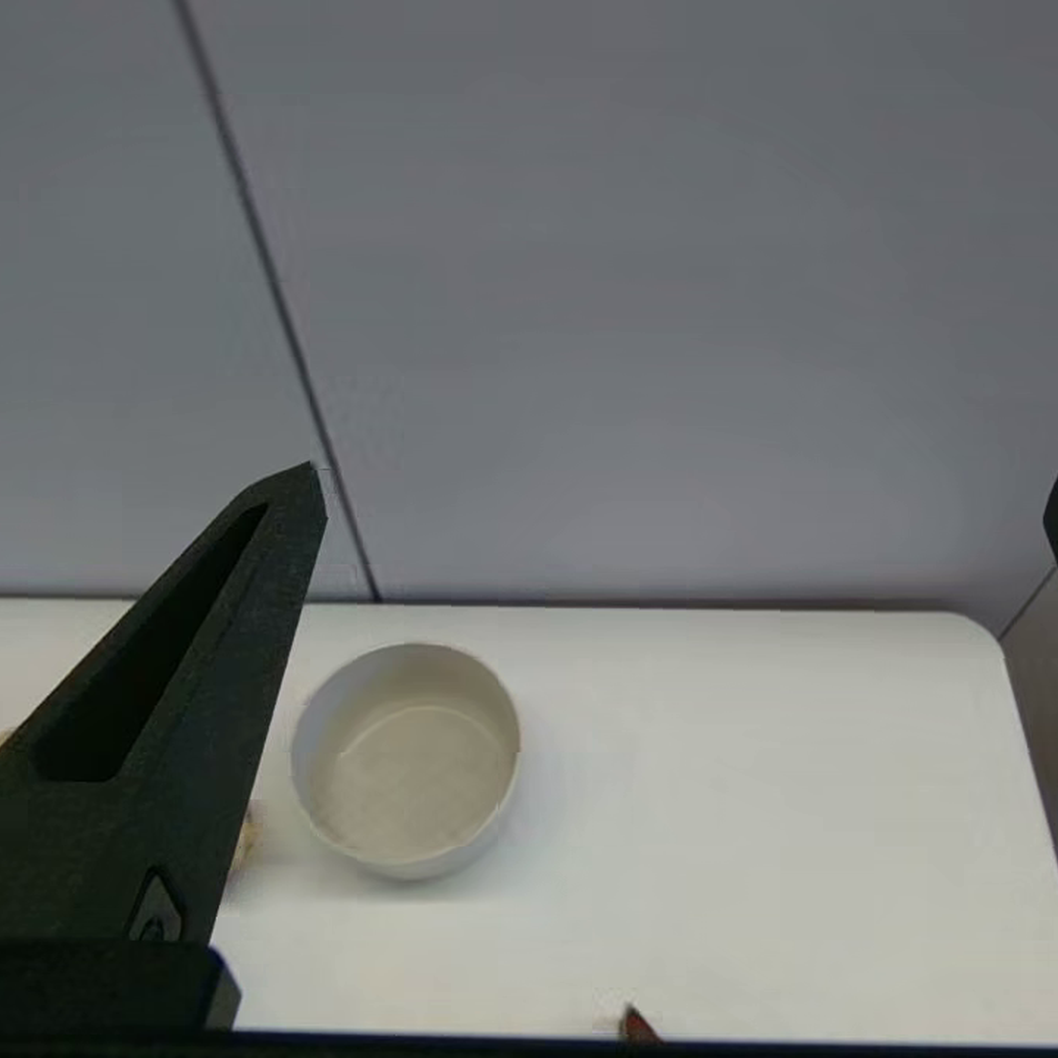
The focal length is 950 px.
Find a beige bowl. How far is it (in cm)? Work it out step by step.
Pixel: (406, 736)
Endpoints: (299, 721), (511, 792)
Apparent size = sqrt((511 - 299)^2 + (792 - 721)^2) = 224 px
Actual size ≈ 11.2 cm
Distance from the camera = focal length * actual size / apparent size = 950 * 11.2 / 224 = 47.5 cm
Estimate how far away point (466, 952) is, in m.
0.461
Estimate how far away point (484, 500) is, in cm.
49.9
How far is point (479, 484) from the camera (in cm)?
48.8
